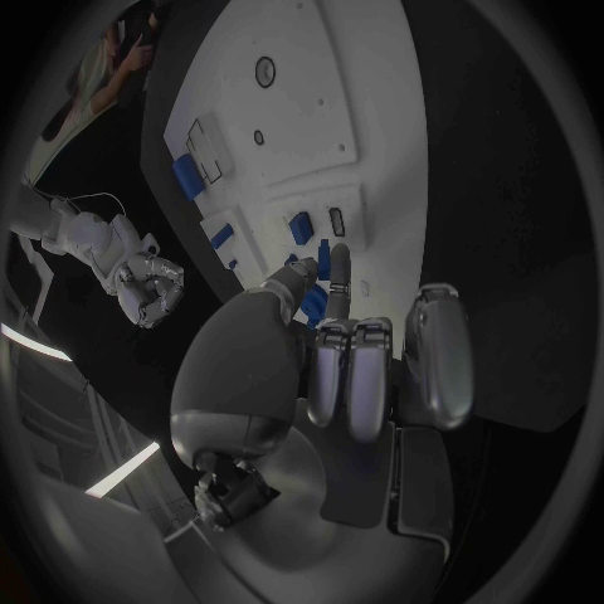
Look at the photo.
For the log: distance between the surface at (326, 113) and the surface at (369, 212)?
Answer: 2.8 inches
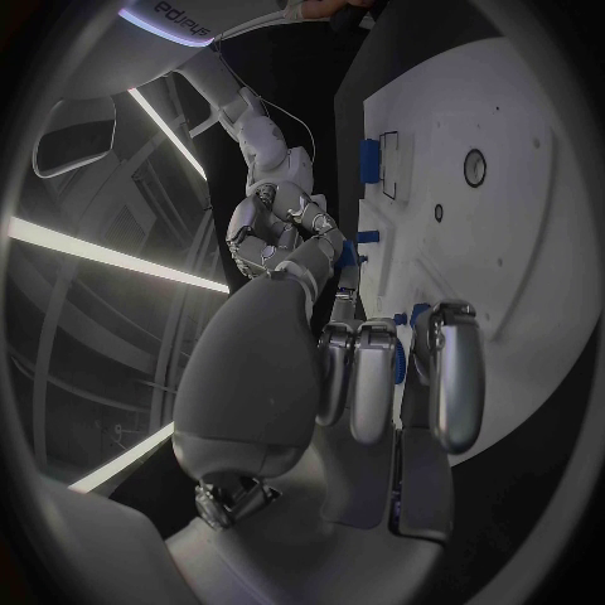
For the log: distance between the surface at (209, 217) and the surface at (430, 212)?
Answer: 119.6 inches
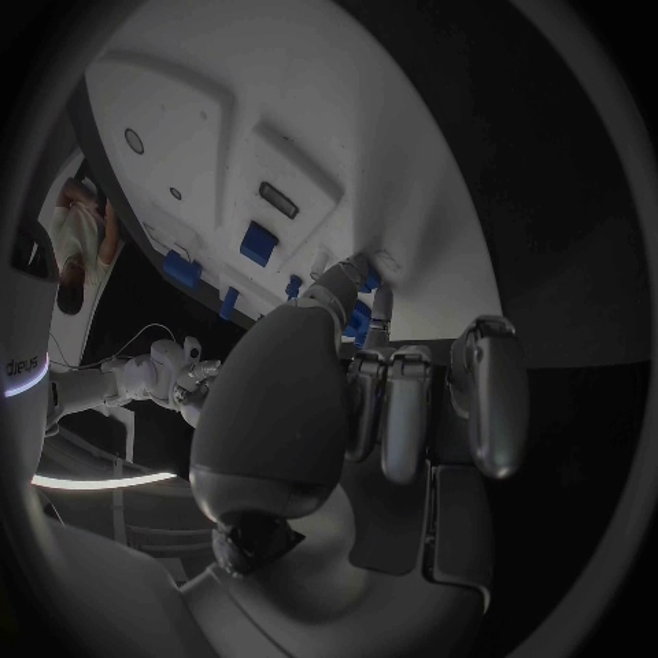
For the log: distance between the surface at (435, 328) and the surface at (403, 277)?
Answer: 2.8 inches
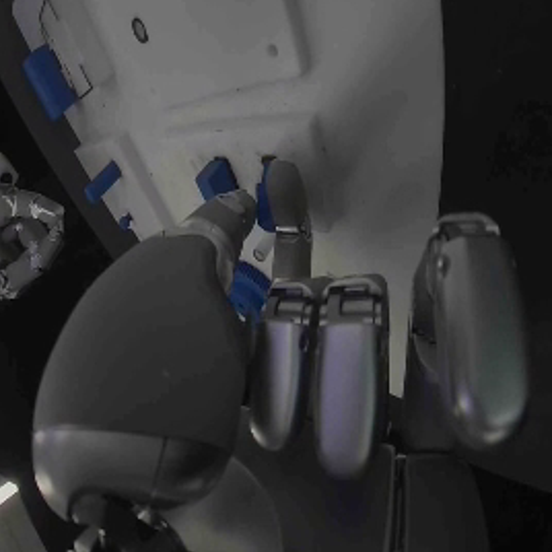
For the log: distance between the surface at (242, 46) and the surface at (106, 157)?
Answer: 7.8 inches
